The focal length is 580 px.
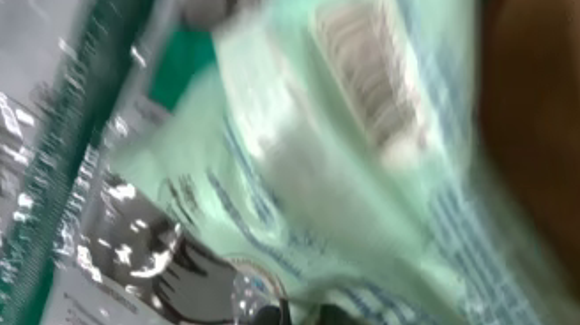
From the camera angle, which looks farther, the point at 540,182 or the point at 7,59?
the point at 7,59

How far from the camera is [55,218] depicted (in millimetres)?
162

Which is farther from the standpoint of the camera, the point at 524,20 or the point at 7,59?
the point at 7,59

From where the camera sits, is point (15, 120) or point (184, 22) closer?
point (184, 22)

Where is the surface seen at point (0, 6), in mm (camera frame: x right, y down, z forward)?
(-81, -44, 158)

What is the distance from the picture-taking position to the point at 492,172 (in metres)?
0.11

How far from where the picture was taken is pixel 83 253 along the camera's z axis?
0.16m

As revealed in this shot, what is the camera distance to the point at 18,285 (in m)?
0.17

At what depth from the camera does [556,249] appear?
11.2 centimetres

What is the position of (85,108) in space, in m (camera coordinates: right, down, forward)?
(-0.053, -0.014, 0.149)

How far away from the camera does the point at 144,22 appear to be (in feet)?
0.45

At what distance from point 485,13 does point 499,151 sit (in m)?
0.03

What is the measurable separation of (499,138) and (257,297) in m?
0.07

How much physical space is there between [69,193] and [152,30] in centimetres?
5.3

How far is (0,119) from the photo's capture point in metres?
0.16

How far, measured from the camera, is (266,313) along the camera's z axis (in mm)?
89

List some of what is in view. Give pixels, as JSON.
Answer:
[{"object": "shiny package", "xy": [45, 161]}, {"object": "packet", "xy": [396, 142]}]
